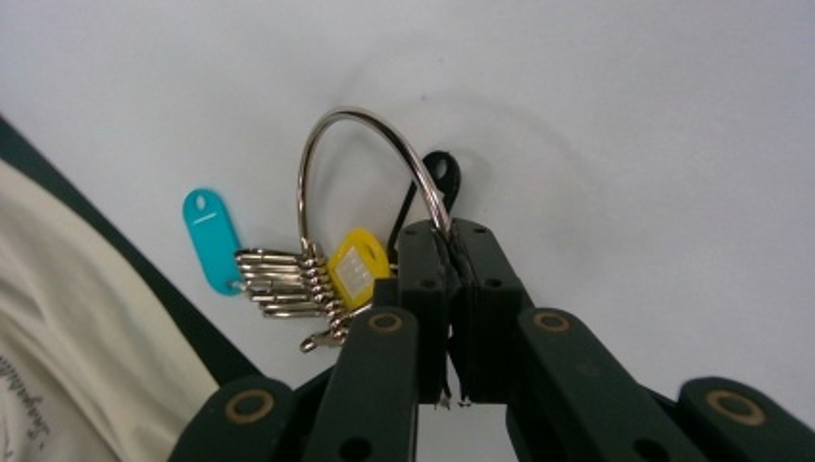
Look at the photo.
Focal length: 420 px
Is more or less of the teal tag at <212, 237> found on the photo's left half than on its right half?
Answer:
More.
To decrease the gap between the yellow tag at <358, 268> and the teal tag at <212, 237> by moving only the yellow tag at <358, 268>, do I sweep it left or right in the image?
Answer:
Left.
